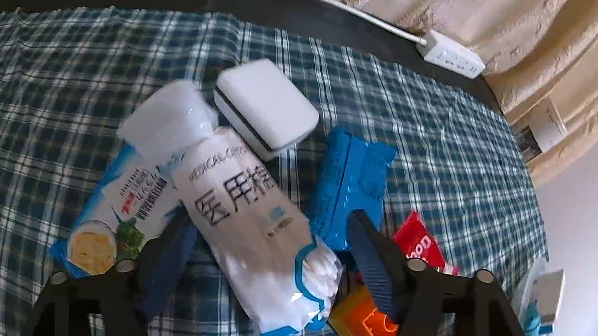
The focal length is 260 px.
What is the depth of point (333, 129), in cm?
18.2
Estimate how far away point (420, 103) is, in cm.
26.6
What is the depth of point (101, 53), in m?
0.173
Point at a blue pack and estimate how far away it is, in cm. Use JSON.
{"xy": [353, 171], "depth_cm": 16.0}
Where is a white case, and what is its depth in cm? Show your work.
Position in the image: (262, 105)
Endpoints: (231, 68), (296, 143)
Size in pixels = √((296 - 231)² + (143 - 68)²) = 99 px
Real size ≈ 6.3 cm
Distance from the camera = focal length · real size / size in pixels = 260 · 6.3 / 99 = 16.5 cm
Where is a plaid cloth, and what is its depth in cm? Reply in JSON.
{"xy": [61, 105], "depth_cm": 14.1}
